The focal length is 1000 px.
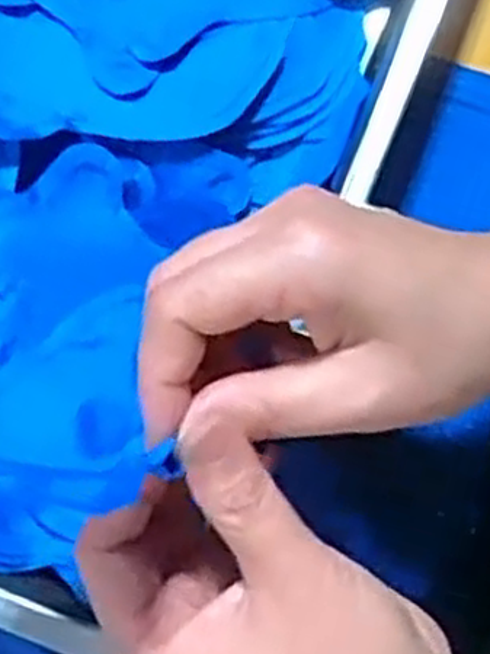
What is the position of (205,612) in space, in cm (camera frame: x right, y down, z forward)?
(-1.0, 7.6, 27.5)

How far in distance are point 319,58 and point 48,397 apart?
194 millimetres

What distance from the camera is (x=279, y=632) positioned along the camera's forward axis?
26.7cm

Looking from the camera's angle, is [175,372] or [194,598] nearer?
[175,372]

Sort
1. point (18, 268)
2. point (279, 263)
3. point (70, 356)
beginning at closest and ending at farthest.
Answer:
point (279, 263)
point (70, 356)
point (18, 268)

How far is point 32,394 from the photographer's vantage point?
0.28 meters

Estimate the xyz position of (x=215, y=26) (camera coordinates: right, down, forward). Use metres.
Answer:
(-0.011, -0.118, 0.387)

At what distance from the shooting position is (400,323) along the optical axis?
0.849ft

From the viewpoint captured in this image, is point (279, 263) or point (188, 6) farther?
point (188, 6)

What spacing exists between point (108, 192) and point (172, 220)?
0.03m

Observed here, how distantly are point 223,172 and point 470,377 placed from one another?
0.521 ft

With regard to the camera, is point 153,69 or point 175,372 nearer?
point 175,372

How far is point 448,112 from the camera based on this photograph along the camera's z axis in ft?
1.35

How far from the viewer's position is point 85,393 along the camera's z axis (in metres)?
0.28

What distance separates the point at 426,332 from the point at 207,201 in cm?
14.9

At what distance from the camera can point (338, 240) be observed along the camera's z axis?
25.6 centimetres

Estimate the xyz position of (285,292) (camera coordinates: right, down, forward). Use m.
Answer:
(0.011, -0.009, 0.255)

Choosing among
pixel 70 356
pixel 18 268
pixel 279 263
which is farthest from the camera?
pixel 18 268

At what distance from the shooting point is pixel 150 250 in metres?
0.38

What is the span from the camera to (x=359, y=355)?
0.26 meters

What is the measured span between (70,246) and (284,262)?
5.37 inches

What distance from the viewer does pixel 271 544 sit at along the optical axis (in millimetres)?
267

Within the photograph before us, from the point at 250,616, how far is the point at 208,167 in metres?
0.18
